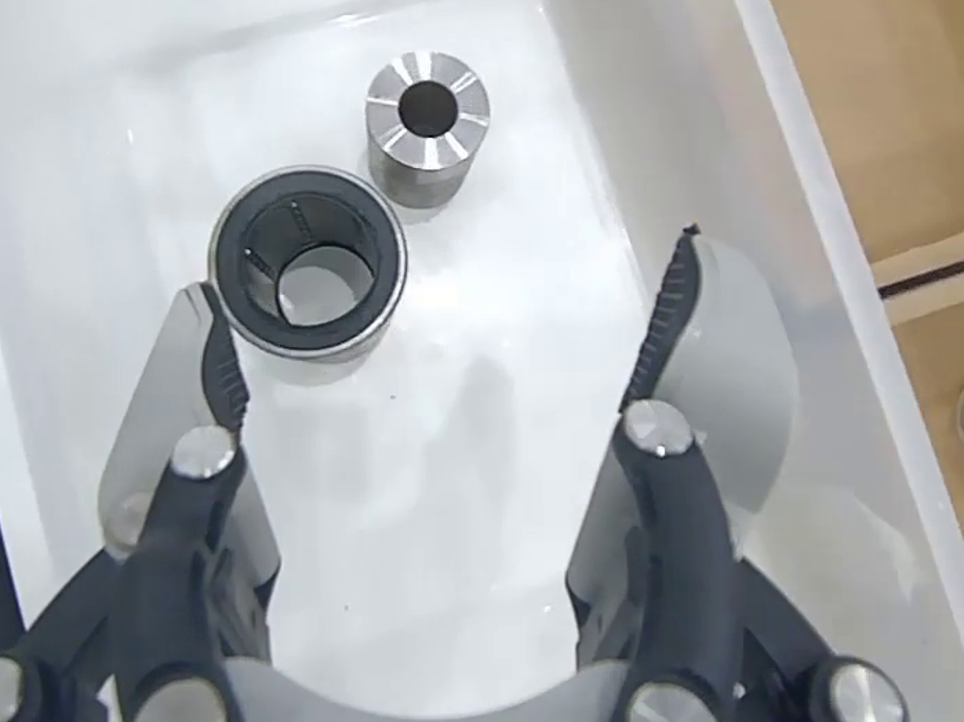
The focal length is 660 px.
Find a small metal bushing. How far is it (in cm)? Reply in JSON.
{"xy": [426, 101], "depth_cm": 20.1}
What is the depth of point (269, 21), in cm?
24.5
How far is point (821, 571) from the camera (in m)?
0.194
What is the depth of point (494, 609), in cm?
23.0
